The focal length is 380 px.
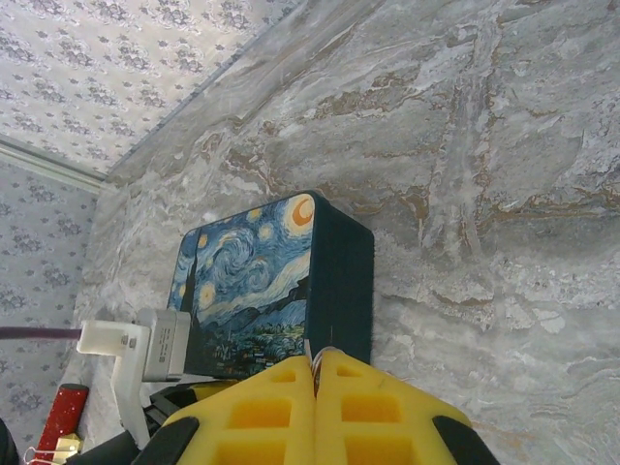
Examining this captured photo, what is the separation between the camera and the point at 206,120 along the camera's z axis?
581mm

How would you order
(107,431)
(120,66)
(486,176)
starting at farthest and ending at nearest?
(120,66)
(107,431)
(486,176)

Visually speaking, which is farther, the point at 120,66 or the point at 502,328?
the point at 120,66

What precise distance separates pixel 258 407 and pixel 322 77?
406 mm

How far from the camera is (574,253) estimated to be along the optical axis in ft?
0.705

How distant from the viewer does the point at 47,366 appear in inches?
27.43

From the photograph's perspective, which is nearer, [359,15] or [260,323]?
[260,323]

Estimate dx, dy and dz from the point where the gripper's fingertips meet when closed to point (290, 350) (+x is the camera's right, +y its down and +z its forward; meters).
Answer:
(-0.014, 0.034, 0.130)

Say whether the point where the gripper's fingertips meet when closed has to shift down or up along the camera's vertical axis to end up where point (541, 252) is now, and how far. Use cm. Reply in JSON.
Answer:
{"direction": "up", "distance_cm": 2.3}

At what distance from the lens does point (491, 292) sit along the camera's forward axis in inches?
9.41

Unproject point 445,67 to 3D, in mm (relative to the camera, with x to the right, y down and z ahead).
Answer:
(111, -137, 313)

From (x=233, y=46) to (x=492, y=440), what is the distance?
1.898ft

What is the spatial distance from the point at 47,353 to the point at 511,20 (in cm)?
86.4

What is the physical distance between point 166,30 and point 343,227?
46.5 cm

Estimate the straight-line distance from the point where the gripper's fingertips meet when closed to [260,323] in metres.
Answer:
0.160

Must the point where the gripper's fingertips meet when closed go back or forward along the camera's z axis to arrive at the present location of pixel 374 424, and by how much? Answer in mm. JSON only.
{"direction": "back", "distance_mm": 32}

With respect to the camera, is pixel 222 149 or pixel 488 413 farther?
pixel 222 149

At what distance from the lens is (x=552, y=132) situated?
0.794ft

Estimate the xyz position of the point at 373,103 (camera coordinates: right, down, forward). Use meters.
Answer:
(0.058, -0.122, 0.357)

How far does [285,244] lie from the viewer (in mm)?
246

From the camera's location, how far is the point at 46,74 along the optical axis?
0.614 m

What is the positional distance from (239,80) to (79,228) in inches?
20.91

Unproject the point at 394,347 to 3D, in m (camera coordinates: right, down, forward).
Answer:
(0.059, 0.083, 0.272)

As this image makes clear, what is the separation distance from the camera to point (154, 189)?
2.091ft

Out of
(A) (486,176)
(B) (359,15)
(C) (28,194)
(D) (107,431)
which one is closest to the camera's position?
(A) (486,176)

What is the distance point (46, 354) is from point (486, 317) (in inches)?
30.91

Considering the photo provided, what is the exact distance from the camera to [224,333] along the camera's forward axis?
269 mm
